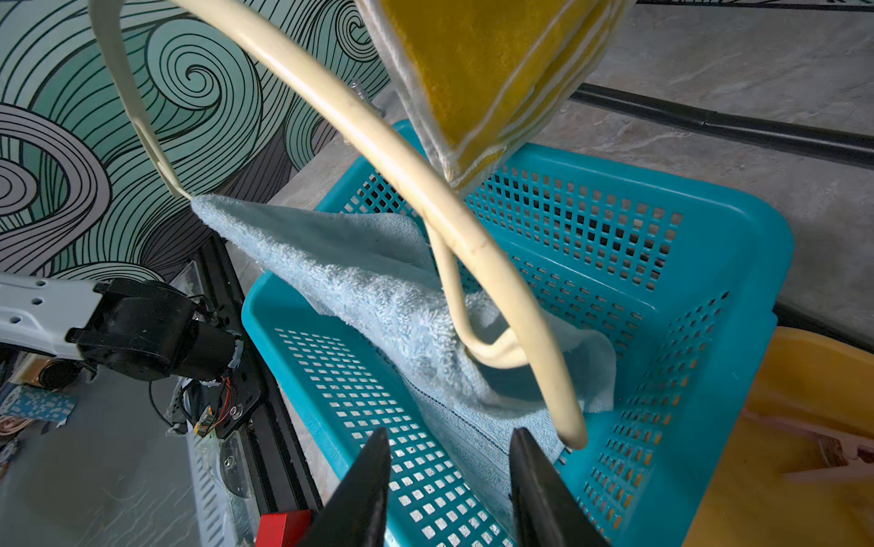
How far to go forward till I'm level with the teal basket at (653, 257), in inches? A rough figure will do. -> 6 inches
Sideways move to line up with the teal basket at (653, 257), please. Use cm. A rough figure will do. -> Right by 16 centimeters
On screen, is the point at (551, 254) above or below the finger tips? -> Above
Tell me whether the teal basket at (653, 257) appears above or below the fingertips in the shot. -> Above
